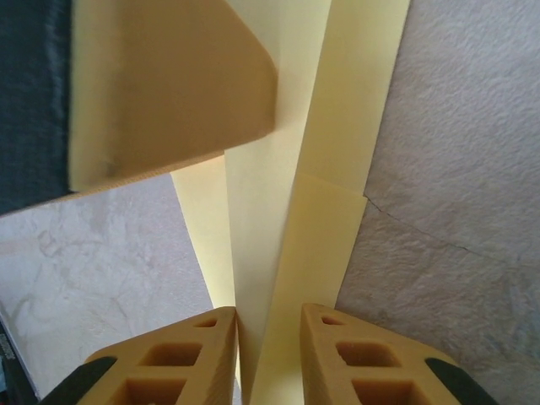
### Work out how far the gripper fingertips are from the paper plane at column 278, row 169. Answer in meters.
About 0.043 metres.

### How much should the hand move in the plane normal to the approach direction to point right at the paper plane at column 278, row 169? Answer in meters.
0.002 metres to the right, then 0.041 metres up.

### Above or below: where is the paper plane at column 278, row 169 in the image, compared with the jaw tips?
Above.

